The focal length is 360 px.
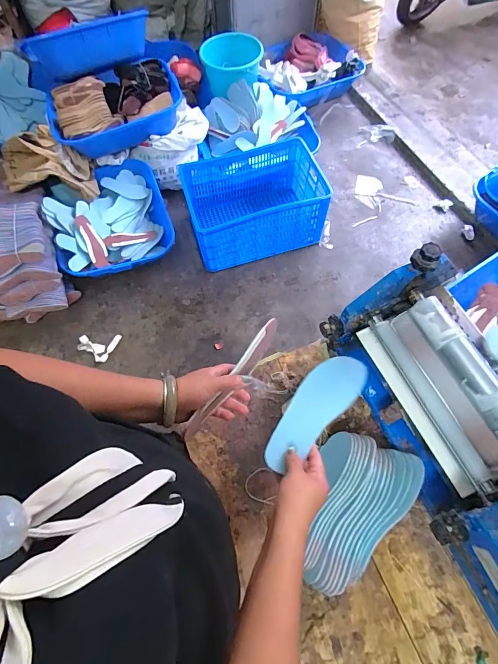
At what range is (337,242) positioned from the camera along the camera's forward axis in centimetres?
175.6

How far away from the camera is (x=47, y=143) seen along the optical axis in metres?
1.442

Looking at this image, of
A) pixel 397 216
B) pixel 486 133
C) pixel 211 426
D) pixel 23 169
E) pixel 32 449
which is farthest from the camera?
pixel 486 133

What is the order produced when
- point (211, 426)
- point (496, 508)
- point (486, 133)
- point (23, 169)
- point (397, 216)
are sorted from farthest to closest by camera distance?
point (486, 133) → point (397, 216) → point (23, 169) → point (211, 426) → point (496, 508)

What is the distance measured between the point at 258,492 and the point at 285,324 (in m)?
0.950

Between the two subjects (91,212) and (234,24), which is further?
(234,24)

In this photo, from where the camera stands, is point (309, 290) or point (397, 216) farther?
point (397, 216)

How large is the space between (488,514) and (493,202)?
1540 millimetres

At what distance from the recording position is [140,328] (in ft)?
5.085

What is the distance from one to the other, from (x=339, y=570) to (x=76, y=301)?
1427 mm

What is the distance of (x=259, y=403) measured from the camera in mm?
737

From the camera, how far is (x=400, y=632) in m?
0.600

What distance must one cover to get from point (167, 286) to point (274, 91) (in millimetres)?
1285

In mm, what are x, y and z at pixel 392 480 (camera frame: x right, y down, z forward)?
(230, 234, 611)

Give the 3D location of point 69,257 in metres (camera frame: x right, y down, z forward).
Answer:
(-0.777, -0.332, 1.492)

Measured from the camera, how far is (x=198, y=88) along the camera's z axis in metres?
1.896

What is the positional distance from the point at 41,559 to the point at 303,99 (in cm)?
230.3

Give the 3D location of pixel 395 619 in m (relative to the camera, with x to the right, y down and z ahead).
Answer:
(0.226, 0.442, 0.607)

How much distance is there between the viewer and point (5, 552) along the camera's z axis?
0.158 metres

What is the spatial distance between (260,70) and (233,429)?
2044mm

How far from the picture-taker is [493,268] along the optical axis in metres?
0.968

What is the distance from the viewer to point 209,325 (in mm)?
1546

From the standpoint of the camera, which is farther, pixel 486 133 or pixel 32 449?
pixel 486 133
